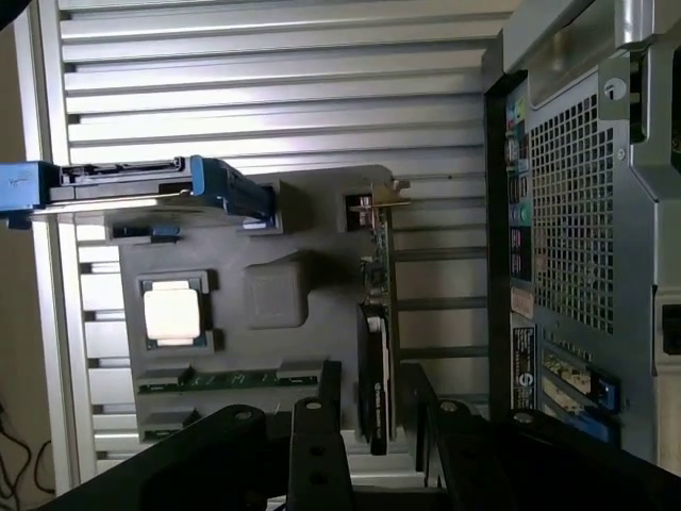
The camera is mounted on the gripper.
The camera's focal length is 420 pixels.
Is the computer case near (575, 213) nearer to the point the photo was taken from than the silver chip near (170, 314)?
Answer:
yes
Is the blue-railed drive near (117, 181) nearer to the point the photo was taken from than pixel (362, 176)?
Answer:
yes
Is the grey moulded tray near (277, 293) nearer to the point the photo was taken from than pixel (366, 162)?
Answer:
yes
Is pixel (381, 92) nearer to the point the photo was taken from than the thin gpu near (372, 341)?
Answer:
no
Is pixel (333, 139) nearer to the point the photo was taken from than pixel (371, 409)?
Answer:
no
